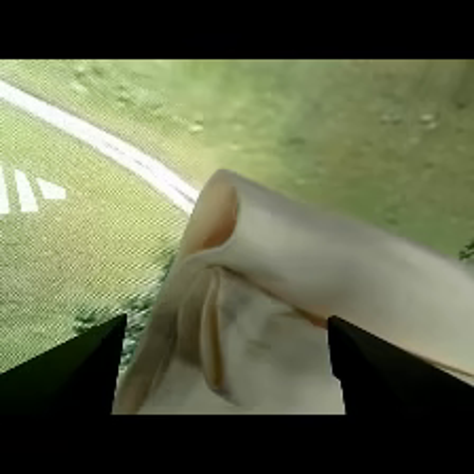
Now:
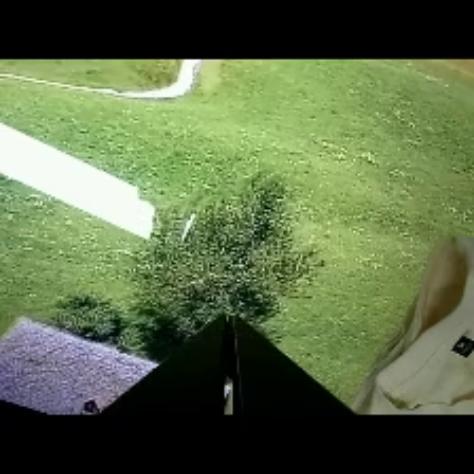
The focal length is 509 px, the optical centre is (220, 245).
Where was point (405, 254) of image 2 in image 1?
out of view
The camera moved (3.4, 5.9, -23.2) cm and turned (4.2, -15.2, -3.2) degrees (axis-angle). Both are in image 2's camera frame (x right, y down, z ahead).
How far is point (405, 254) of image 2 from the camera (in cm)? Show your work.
In image 1: out of view, so can't triangulate
Depth by eye ≈ 43.1 cm
